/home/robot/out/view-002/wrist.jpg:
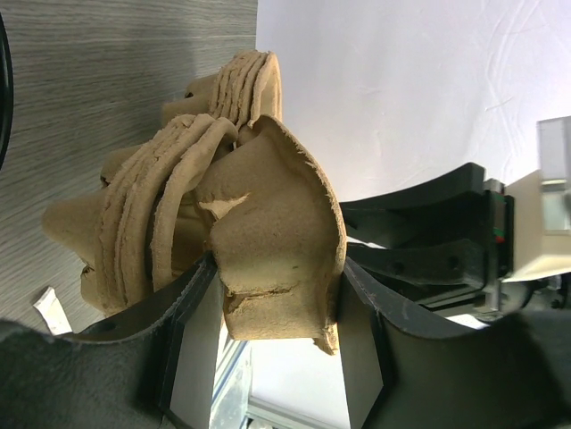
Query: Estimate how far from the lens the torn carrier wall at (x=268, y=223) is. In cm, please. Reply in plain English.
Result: Its depth is about 13.3 centimetres.
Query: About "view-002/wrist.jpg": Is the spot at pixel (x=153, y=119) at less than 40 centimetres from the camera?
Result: yes
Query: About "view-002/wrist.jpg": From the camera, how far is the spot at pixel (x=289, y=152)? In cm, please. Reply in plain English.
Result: That's 14.6 centimetres.
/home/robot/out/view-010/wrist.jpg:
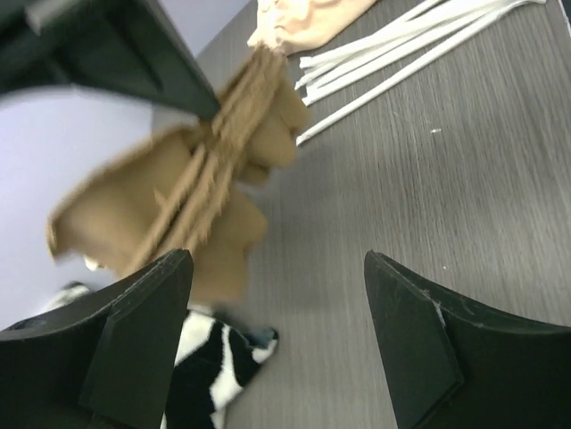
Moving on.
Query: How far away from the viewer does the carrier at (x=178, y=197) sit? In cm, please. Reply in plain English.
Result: The depth is 18.8 centimetres.
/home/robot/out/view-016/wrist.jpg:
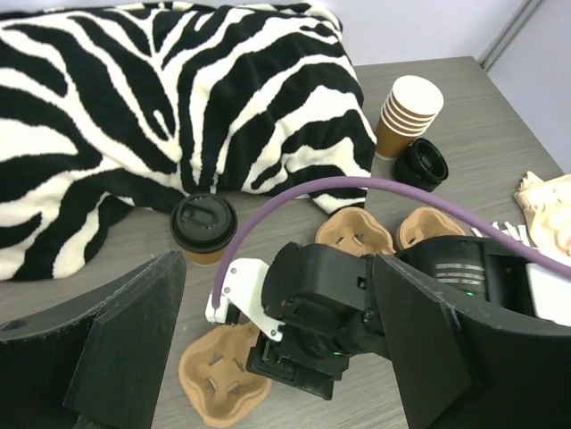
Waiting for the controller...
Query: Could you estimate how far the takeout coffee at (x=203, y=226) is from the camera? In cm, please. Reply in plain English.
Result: Maybe 45.3 centimetres.
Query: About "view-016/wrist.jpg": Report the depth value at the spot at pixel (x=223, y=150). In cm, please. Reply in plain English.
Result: Maybe 50.4 centimetres.
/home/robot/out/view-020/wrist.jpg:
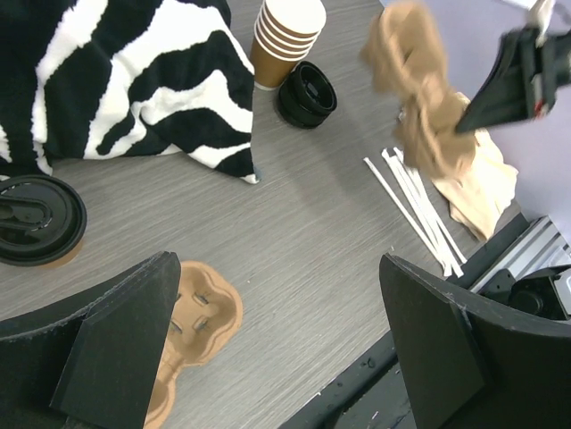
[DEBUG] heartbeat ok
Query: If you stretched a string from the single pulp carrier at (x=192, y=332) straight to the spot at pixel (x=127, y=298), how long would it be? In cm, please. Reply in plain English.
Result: roughly 34.9 centimetres
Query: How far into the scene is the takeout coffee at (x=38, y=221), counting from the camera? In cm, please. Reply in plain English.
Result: Roughly 31.6 centimetres.
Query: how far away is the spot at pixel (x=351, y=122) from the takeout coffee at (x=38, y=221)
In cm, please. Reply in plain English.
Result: Somewhere around 49.8 centimetres.
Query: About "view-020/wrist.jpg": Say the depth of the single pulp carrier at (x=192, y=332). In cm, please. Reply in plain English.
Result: The camera is 42.2 centimetres from the single pulp carrier at (x=192, y=332).
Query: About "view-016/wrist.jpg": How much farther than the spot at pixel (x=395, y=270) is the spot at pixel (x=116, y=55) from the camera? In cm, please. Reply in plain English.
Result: Just about 34.3 centimetres.
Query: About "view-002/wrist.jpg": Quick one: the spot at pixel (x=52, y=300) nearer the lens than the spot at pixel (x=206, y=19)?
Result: yes
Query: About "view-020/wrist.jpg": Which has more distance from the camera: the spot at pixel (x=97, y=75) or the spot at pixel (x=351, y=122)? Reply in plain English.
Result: The spot at pixel (x=351, y=122), I'd say.
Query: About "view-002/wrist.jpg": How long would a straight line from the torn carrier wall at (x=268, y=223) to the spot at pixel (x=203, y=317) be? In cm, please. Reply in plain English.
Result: ~4.4 centimetres
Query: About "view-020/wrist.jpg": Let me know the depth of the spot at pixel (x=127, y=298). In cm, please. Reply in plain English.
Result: It's 10.0 centimetres away.
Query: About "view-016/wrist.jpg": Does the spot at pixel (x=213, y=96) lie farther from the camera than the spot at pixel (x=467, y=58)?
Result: no
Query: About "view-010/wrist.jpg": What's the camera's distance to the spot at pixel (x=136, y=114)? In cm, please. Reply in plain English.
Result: Roughly 77.3 centimetres.
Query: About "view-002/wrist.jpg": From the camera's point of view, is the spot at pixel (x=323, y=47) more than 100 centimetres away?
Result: no
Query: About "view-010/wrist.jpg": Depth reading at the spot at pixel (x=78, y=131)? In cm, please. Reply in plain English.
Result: The spot at pixel (x=78, y=131) sits about 67.9 centimetres away.
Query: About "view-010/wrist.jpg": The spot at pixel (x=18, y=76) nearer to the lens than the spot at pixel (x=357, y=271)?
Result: yes
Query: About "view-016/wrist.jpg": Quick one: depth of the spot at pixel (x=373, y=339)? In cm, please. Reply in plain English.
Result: Looks like 24.1 centimetres.
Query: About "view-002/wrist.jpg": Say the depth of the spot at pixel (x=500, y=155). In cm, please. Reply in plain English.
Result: I'd say 41.5 centimetres.
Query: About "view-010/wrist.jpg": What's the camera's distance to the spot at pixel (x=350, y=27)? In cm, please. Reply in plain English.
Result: 38.1 centimetres.
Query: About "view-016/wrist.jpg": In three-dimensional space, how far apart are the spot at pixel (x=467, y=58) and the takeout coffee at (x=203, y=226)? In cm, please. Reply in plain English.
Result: Roughly 84.9 centimetres in a straight line.
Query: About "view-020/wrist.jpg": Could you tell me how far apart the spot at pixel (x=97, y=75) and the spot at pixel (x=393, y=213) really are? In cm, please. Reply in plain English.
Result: About 47.0 centimetres.
